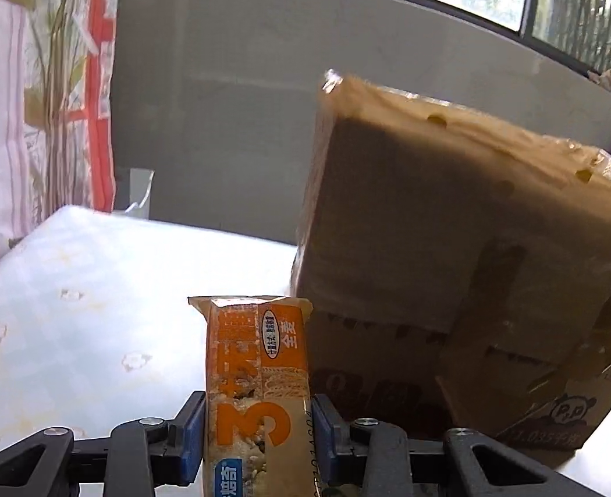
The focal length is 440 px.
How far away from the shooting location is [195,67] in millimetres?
1325

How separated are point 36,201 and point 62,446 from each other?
22.46 inches

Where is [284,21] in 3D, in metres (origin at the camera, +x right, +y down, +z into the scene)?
(-0.050, -0.745, 1.295)

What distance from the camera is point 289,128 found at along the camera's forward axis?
147.9 centimetres

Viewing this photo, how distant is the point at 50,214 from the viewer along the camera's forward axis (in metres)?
0.576

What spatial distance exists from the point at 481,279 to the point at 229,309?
0.515ft

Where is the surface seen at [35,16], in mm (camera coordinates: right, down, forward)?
(-323, -308, 416)

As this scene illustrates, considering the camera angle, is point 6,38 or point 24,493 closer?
point 24,493

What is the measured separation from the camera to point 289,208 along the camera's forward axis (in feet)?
5.321

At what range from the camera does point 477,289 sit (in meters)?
0.243

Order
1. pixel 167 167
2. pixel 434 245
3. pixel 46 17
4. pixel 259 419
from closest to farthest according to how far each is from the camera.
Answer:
1. pixel 259 419
2. pixel 434 245
3. pixel 46 17
4. pixel 167 167

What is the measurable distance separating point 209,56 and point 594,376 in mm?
1374

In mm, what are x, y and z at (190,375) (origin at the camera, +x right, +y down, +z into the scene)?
(-88, 97, 317)

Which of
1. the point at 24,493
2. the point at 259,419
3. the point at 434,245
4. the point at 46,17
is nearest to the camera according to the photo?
the point at 24,493

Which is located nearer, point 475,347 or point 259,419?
point 259,419

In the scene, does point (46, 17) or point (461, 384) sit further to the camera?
point (46, 17)

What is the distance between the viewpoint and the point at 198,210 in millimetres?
1569

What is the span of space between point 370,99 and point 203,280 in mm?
288

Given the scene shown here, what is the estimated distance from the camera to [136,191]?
1100mm

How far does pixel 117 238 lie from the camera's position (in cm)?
48.4

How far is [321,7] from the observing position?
1.288 meters

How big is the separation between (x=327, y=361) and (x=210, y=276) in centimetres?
21.3

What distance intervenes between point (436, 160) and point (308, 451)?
153mm
